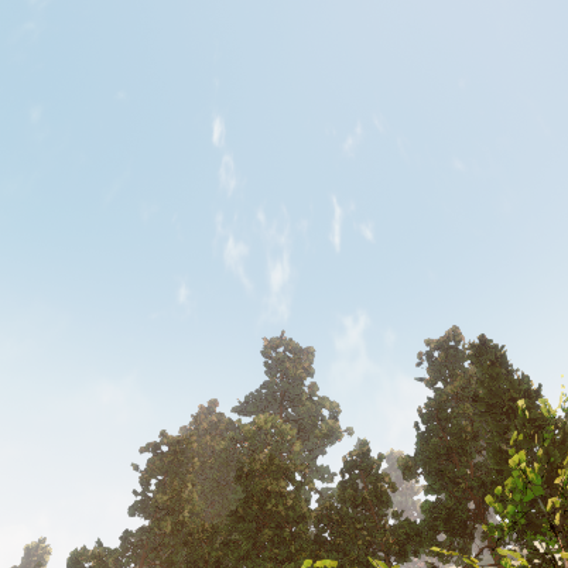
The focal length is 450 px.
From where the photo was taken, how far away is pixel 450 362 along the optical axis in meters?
59.5

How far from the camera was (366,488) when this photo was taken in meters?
46.5

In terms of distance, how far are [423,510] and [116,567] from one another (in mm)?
32184

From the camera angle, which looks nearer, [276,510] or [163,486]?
[276,510]

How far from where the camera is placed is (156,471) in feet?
172

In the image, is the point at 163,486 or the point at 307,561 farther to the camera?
the point at 163,486

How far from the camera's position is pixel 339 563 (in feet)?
126

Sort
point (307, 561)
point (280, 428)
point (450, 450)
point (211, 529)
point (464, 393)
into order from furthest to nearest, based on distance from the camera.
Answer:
point (280, 428), point (464, 393), point (211, 529), point (450, 450), point (307, 561)

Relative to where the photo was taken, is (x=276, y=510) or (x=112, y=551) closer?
(x=276, y=510)

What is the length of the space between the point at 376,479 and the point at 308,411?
2368cm

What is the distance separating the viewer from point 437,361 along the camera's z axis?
5867cm

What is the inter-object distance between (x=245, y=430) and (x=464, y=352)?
3011cm

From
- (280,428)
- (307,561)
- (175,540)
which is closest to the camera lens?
(307,561)

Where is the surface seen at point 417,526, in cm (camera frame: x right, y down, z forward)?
(1248, 2292, 3885)

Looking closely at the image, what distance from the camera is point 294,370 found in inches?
2831

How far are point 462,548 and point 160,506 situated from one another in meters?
33.0

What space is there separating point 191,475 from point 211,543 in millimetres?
9620

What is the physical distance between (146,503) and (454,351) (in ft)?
136

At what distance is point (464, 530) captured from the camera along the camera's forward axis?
38.4 meters

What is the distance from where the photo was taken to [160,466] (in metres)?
52.4

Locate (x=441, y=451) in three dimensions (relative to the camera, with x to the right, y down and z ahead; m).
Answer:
(15.48, 16.66, 41.27)

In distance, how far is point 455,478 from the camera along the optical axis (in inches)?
1475

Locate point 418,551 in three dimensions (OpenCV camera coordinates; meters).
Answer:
(12.42, 24.94, 38.02)
